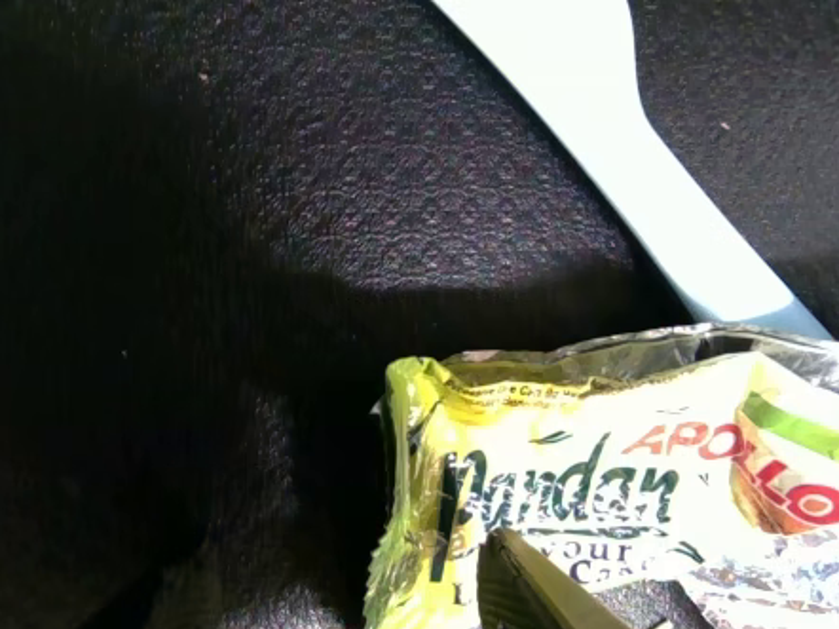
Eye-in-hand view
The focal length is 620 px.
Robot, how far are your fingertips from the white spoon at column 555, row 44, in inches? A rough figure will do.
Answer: 3 inches
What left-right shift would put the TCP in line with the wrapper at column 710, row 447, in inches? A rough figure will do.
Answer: right by 2 inches
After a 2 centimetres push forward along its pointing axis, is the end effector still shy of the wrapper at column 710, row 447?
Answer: no
